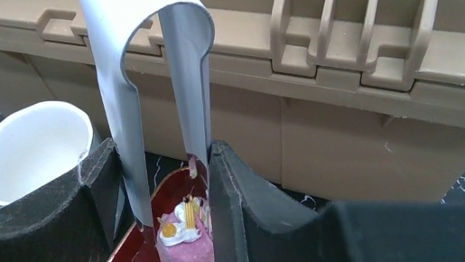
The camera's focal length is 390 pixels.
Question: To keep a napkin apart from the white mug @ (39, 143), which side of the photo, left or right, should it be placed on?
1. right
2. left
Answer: 1.

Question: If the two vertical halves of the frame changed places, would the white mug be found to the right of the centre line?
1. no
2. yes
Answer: 2.

